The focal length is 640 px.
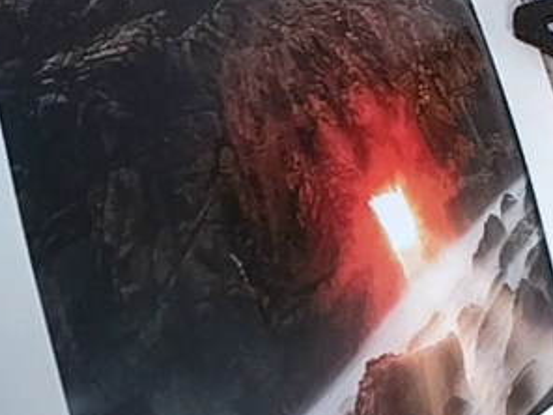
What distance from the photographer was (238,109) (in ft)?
0.598

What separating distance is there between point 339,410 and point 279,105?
9.3 centimetres

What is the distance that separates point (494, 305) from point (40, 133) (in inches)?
7.96

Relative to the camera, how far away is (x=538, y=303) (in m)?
0.297

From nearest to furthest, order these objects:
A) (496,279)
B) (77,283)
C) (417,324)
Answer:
(77,283) < (417,324) < (496,279)

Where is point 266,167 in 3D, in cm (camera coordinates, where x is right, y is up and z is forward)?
(-0.3, 1.1, 18.5)

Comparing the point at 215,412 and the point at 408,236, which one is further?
the point at 408,236

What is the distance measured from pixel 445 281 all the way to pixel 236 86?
0.113 m

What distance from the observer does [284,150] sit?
19.3 centimetres

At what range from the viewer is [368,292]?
0.206 m

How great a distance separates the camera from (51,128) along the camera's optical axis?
139 millimetres

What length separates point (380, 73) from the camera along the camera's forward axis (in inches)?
9.41

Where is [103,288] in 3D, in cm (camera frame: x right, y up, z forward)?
(-3.9, -1.8, 13.9)

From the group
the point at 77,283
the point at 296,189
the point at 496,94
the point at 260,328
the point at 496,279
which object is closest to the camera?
the point at 77,283

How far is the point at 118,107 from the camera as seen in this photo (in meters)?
0.153

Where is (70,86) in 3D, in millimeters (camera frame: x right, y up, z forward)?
(-48, 29, 145)

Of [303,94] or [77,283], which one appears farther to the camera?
[303,94]

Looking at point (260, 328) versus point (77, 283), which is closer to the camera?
point (77, 283)

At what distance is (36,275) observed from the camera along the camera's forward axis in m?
0.129

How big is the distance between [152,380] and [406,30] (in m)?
0.185

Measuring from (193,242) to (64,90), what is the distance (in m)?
0.049

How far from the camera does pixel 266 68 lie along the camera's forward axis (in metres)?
0.196

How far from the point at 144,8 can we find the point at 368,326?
0.385ft
